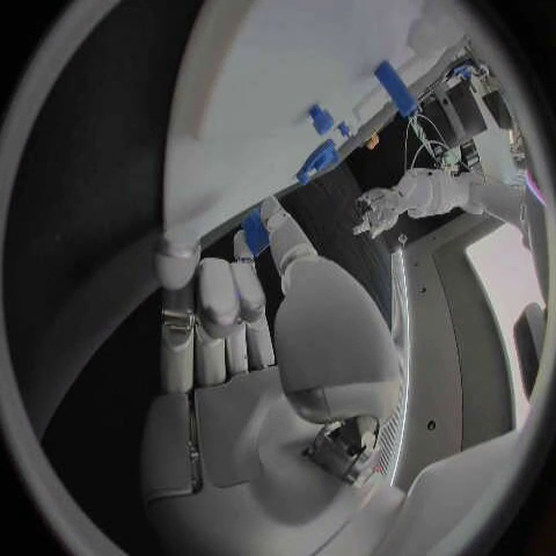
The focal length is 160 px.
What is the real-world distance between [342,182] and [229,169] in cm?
182.7

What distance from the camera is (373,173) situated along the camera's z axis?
1904 millimetres

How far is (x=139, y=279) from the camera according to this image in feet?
0.392

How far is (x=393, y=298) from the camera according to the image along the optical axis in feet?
5.511

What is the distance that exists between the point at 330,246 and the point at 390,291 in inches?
53.43

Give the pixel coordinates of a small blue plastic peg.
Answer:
(255, 229)

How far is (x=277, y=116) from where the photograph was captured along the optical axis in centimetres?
6.4

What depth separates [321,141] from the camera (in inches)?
7.56

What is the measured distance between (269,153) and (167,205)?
0.079 meters

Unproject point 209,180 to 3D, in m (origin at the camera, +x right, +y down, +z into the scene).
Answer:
(-0.041, -0.050, 0.087)

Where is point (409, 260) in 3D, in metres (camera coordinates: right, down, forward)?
(2.073, -0.215, 1.839)

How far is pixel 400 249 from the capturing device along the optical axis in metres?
2.081

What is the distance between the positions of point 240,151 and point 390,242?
2882mm

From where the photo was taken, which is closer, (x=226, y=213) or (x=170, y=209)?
(x=170, y=209)

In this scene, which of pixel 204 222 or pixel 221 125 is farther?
pixel 204 222

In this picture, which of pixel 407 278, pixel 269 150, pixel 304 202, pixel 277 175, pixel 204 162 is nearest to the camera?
pixel 204 162

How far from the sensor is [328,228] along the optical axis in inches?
43.26

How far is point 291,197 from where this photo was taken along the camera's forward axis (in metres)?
0.925
